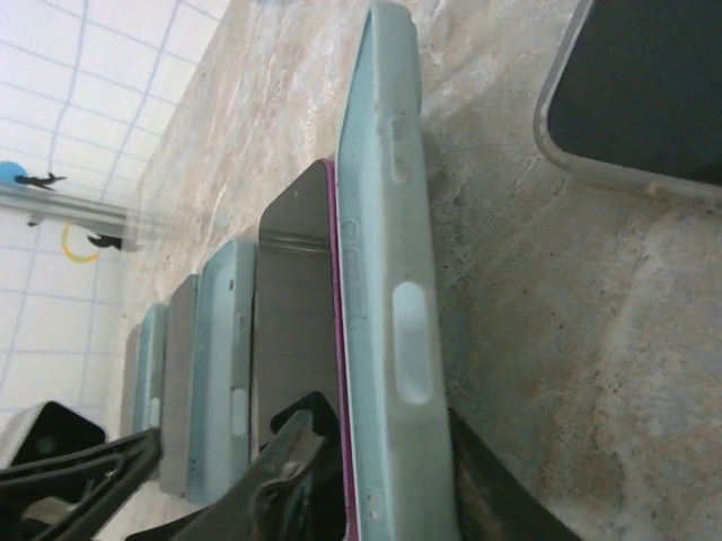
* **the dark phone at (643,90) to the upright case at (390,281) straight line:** 6.0 centimetres.
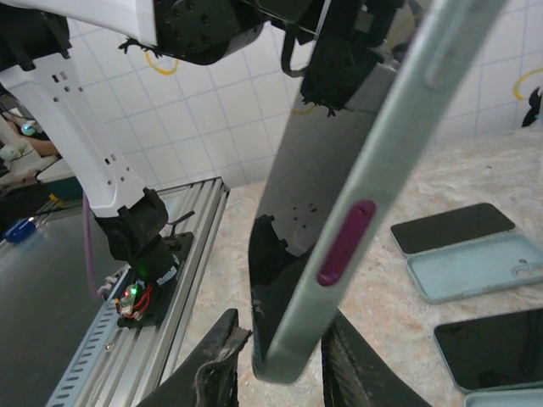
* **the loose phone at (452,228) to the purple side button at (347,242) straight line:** 44.9 centimetres.
